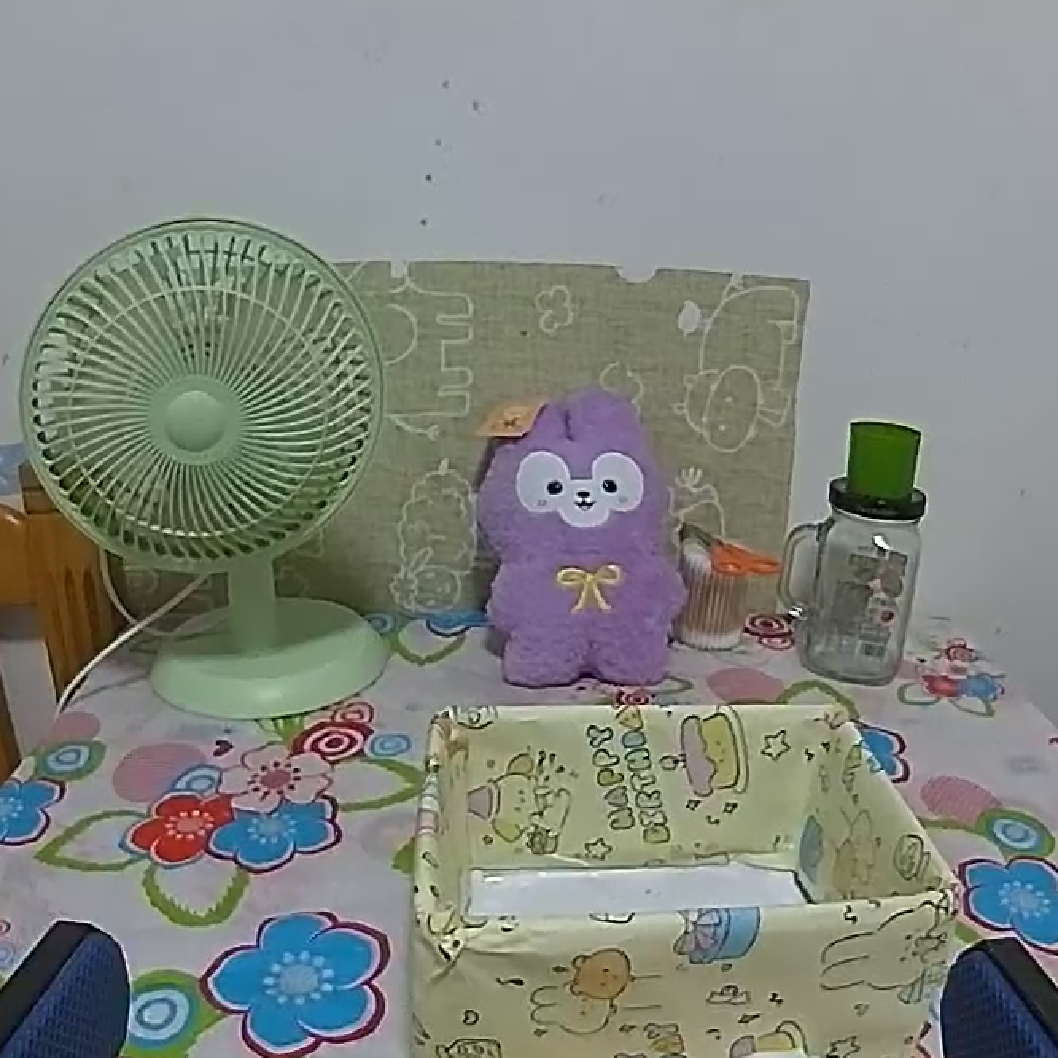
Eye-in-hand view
Input: Counting sideways only, which of the purple plush or the green lid sits farther from the right side of the frame?
Output: the purple plush
Input: Which of the two gets the larger horizontal pixel coordinate, the green desk fan or the purple plush?
Output: the purple plush
